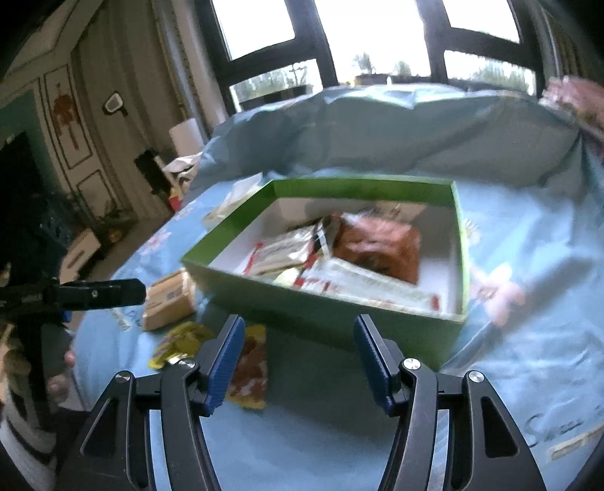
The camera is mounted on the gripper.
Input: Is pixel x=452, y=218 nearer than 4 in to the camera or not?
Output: no
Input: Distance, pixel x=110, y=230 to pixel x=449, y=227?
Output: 99.7 in
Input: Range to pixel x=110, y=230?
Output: 67.9 in
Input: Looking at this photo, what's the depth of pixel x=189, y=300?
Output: 10.1 in
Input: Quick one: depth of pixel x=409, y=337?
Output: 5.3 in
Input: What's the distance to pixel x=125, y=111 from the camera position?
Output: 34.7 in
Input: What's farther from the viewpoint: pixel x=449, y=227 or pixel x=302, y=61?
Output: pixel x=302, y=61
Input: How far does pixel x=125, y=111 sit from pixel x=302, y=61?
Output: 42.1 in
